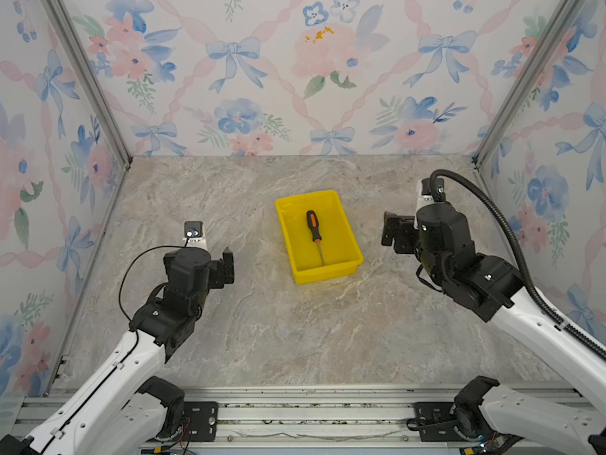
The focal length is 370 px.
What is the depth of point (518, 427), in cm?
58.1
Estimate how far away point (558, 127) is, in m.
0.922
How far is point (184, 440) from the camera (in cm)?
73.2
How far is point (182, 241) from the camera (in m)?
1.031
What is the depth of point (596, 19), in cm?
80.9
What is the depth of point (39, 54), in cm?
86.0
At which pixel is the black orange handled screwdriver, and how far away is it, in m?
(312, 219), 1.038 m
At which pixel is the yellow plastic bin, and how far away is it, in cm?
(342, 255), 99.9 cm
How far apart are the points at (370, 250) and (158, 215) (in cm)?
61.5
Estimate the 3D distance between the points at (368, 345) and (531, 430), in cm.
34.8
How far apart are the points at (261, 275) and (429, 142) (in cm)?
70.8
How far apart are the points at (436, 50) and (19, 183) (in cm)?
103.3
